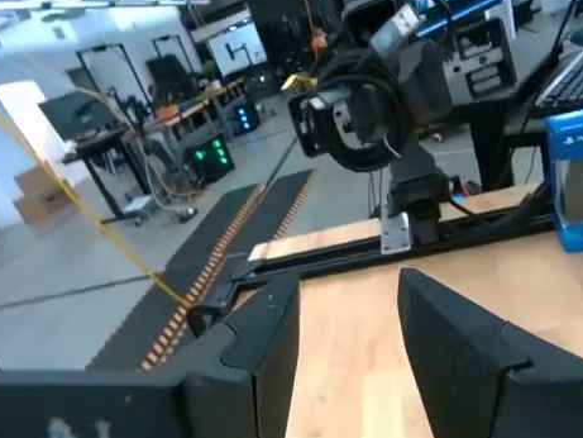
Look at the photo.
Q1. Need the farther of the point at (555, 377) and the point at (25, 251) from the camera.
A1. The point at (25, 251)

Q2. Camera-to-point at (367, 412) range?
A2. ~46 centimeters

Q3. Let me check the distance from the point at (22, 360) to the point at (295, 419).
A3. ~289 centimeters

